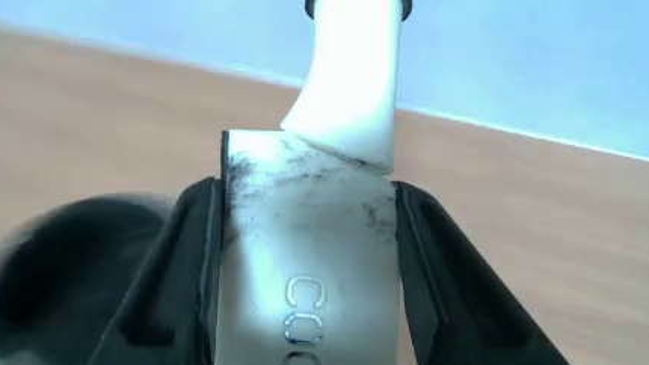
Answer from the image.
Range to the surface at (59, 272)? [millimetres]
The camera is separated from the surface at (59, 272) by 302 mm.
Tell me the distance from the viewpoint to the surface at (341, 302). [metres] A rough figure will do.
Looking through the camera, the surface at (341, 302) is about 0.13 m away.
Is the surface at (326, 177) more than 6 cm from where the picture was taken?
Yes
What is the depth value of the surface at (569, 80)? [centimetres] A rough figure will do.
The depth of the surface at (569, 80) is 63 cm.
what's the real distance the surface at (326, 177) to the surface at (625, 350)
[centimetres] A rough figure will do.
As the crow flies, the surface at (326, 177) to the surface at (625, 350) is 49 cm.
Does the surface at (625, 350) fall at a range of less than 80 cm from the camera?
Yes
